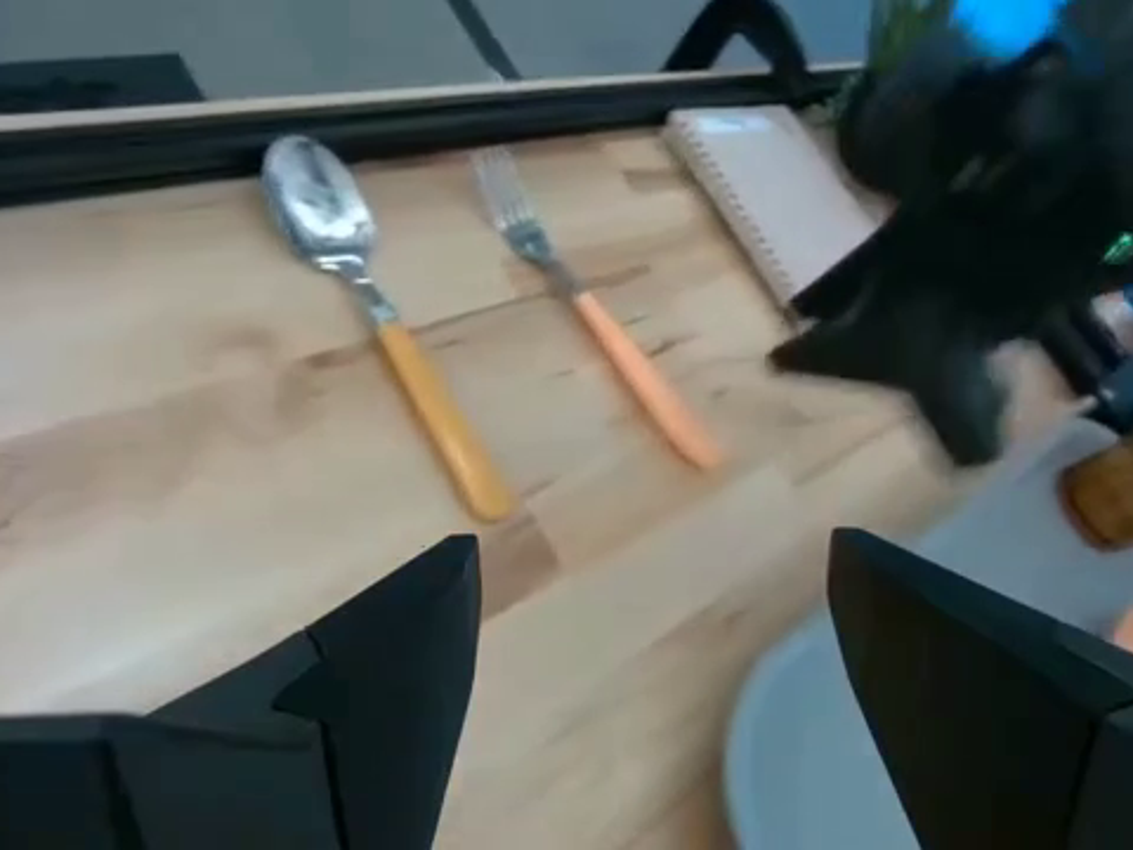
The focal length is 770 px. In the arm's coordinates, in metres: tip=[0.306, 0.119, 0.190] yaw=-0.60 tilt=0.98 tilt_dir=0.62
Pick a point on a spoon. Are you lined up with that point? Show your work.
Spoon: pixel (317, 201)
Where the gripper would land if lowered vertically: (345, 758)
Gap right in the image ≈ -0.054 m
Gap up in the image ≈ 0.225 m
Image right, in the arm's axes = (cos(yaw), sin(yaw)) = (cos(-0.60), sin(-0.60)) = (0.825, -0.565)
Image up, in the arm's axes = (-sin(yaw), cos(yaw)) = (0.565, 0.825)
Move = gap right * image right + gap up * image up = -0.054 * (0.825, -0.565) + 0.225 * (0.565, 0.825) = (0.083, 0.216) m
Target = tip + move = (0.306, 0.119) + (0.083, 0.216) = (0.389, 0.335) m
Length of the move = sqrt(0.083^2 + 0.216^2) = 0.231 m
Lined up (within 0.02 m)? 0.231 >= 0.02, so no
